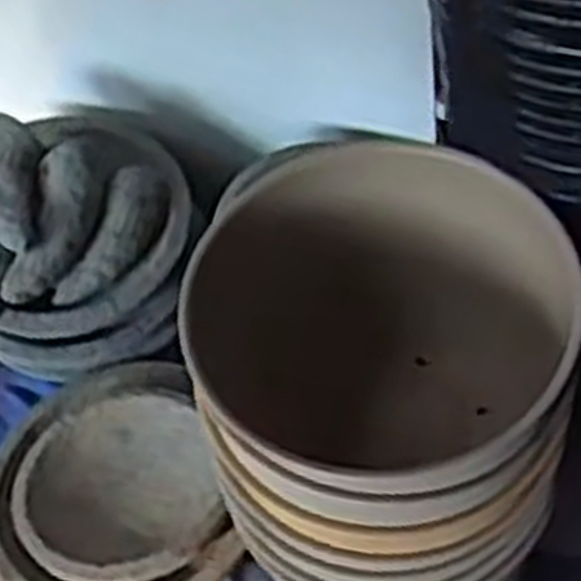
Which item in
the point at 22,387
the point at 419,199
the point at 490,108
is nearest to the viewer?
the point at 490,108

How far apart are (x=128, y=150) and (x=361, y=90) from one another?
262 millimetres

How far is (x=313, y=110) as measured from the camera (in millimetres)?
1270

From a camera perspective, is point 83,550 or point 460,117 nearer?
point 460,117

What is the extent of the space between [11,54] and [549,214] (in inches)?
24.92

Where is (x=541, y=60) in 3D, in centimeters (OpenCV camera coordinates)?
(14.1, -12.8, 66.4)

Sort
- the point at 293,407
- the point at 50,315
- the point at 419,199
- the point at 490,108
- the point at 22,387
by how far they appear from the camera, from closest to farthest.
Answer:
the point at 490,108, the point at 419,199, the point at 293,407, the point at 50,315, the point at 22,387

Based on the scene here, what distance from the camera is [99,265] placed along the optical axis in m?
1.065

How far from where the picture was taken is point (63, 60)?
3.898 ft

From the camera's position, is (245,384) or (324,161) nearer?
(324,161)

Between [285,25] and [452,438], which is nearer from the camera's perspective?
[452,438]

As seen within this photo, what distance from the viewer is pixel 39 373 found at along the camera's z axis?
1.124 metres

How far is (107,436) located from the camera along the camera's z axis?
1.052 metres

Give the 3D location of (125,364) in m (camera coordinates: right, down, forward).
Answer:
(-0.147, 0.065, 1.102)

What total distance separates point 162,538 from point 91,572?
0.195 ft

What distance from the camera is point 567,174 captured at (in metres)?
0.734

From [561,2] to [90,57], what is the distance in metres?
0.666

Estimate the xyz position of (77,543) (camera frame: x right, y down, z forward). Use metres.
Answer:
(-0.166, 0.197, 0.980)

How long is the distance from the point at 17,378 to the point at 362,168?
0.518 meters

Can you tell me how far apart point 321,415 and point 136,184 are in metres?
0.309

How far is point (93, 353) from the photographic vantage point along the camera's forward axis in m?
1.088

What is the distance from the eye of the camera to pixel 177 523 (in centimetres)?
99.9

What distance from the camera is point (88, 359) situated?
1.091 meters
